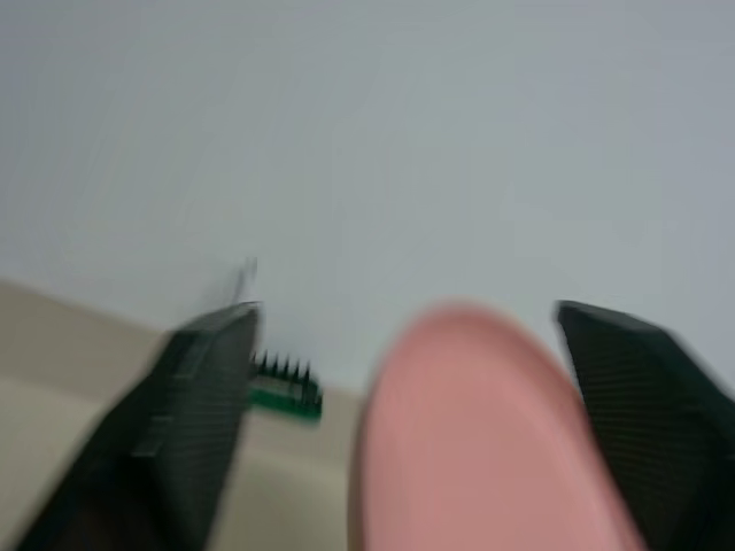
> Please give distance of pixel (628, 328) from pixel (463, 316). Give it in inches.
About 5.7 inches.
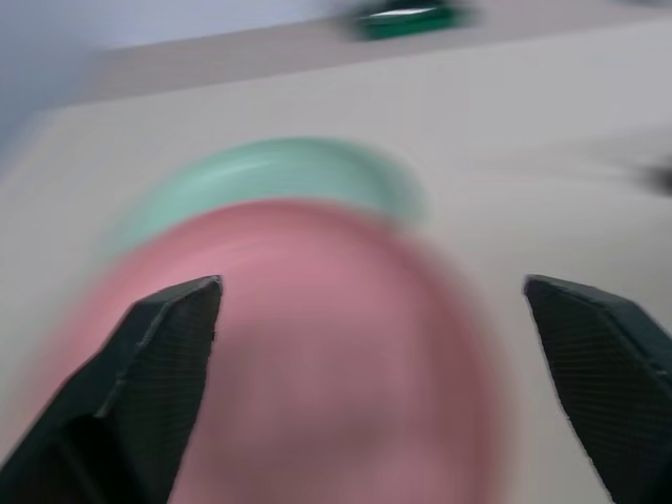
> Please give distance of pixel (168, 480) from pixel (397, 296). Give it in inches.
About 5.5 inches.
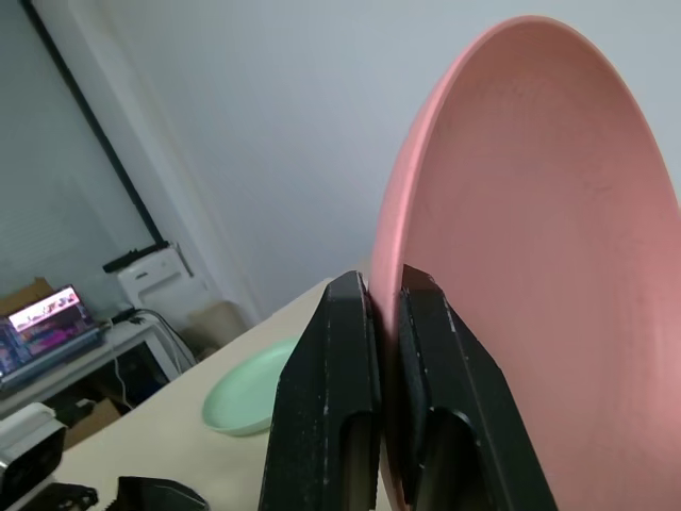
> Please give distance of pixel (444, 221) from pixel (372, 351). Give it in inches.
About 2.5 inches.
